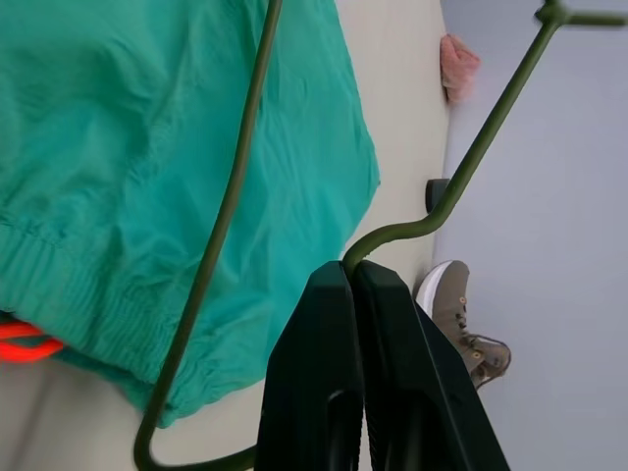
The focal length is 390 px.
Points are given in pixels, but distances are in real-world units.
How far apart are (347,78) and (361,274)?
301mm

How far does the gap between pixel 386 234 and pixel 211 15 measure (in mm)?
156

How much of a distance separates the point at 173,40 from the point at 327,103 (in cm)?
16.6

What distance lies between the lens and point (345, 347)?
0.206ft

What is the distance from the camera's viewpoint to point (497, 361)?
54.9 cm

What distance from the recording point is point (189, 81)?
170 millimetres

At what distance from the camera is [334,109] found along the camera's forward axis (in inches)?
12.63

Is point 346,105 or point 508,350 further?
point 508,350

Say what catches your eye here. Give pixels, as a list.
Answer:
- wire [236,187]

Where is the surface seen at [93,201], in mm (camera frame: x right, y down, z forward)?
(-73, -11, 130)

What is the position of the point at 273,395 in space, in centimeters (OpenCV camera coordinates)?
(-0.6, 2.5, 6.1)

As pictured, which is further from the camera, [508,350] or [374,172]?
[508,350]

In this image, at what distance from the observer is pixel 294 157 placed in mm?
271

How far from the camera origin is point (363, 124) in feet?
1.221

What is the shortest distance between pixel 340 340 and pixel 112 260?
10.4 cm

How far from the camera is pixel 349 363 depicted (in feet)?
0.198

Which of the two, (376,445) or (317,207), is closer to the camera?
(376,445)

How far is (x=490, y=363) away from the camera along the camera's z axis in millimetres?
552
